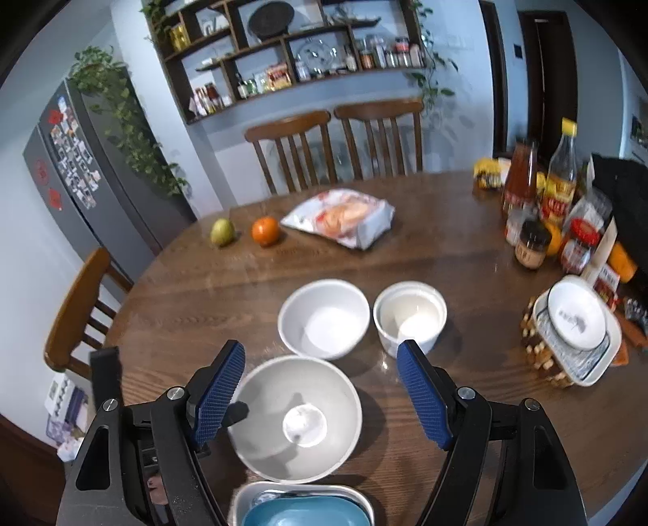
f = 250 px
How far is the wide white bowl @ [295, 416] from the pear @ [222, 231] (cm)? Reply in plain English.
I'd say 42.7 centimetres.
Which has the lower depth value, the wide white bowl @ [295, 416] or the small white cup-like bowl @ [410, 317]? Reply in plain English.
Closer: the wide white bowl
Depth to the round wooden table @ [202, 307], please. [cm] Reply in plain English.
The camera is 43.1 centimetres from the round wooden table @ [202, 307].
If I'm looking through this camera, how far away is the deeper white bowl @ [324, 317] (cm)? Reply in plain English.
Somewhere near 33.6 centimetres.
I wonder if the surface at [151, 249] is further away from the camera than the snack bag @ [344, 216]. Yes or no?
Yes
